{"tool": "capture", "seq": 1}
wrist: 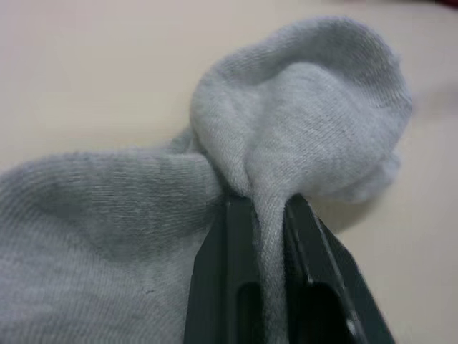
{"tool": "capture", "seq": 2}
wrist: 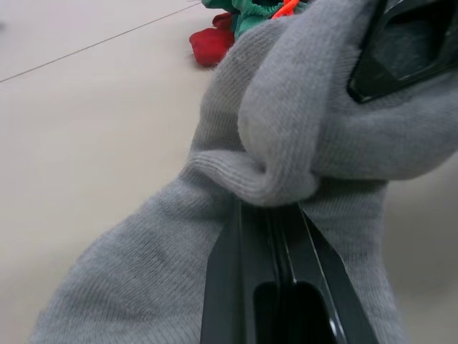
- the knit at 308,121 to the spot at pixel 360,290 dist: 0.055 m
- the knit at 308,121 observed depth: 0.054 m
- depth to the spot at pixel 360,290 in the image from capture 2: 0.080 m
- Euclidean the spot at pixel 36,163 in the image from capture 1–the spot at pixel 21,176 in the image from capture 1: 0.004 m
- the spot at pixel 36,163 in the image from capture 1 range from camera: 0.065 m
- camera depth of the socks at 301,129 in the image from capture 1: 0.083 m
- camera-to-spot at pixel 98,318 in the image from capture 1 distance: 0.067 m
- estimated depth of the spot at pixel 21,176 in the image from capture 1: 0.064 m
